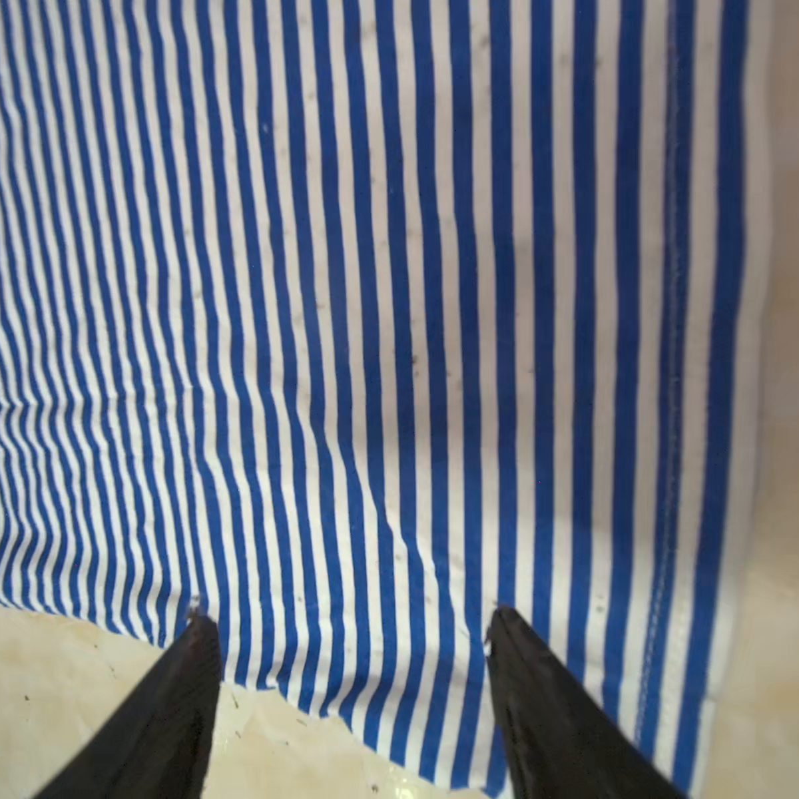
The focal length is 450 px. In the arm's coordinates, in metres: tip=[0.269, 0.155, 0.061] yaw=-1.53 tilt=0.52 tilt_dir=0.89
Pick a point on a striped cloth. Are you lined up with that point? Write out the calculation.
Striped cloth: at (262, 311)
Where the gripper would land: (406, 543)
Gap right in the picture ≈ -0.045 m
Gap up in the picture ≈ 0.064 m
Picture right, in the arm's axes = (cos(yaw), sin(yaw)) = (cos(-1.53), sin(-1.53)) = (0.041, -0.999)
Picture up, in the arm's axes = (-sin(yaw), cos(yaw)) = (0.999, 0.041)
Move = gap right × picture right + gap up × picture up = -0.045 × (0.041, -0.999) + 0.064 × (0.999, 0.041) = (0.062, 0.048) m
Goal = tip + move = (0.269, 0.155) + (0.062, 0.048) = (0.331, 0.203) m
Length of the move = √(0.062² + 0.048²) = 0.078 m
Lined up (within 0.02 m)? 0.078 ≥ 0.02, so no
